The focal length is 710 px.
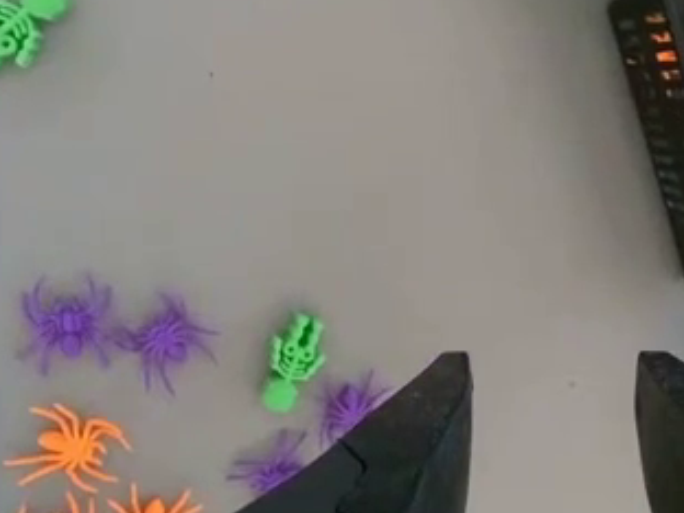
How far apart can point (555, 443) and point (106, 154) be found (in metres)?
0.21

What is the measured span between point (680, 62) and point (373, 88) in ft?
0.35

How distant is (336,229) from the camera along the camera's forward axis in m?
0.26

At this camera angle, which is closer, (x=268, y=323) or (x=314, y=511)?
(x=314, y=511)

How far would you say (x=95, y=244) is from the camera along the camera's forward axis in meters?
0.24

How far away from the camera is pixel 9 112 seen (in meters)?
0.23

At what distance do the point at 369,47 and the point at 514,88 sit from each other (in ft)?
0.19

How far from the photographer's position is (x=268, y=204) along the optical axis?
0.828ft

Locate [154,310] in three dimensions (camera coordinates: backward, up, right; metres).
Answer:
(-0.249, -0.018, -0.061)

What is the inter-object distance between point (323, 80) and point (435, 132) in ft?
0.15

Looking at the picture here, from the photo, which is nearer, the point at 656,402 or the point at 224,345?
the point at 656,402

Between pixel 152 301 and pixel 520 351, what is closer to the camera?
pixel 152 301

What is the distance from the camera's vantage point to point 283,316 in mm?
260

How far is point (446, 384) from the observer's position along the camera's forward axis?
0.09m

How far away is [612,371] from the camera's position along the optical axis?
298mm

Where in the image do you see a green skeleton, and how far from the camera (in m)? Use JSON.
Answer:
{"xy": [290, 360], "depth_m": 0.258}

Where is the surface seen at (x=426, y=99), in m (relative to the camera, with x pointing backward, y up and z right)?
(-0.260, 0.058, 0.031)

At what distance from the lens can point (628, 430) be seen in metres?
0.30
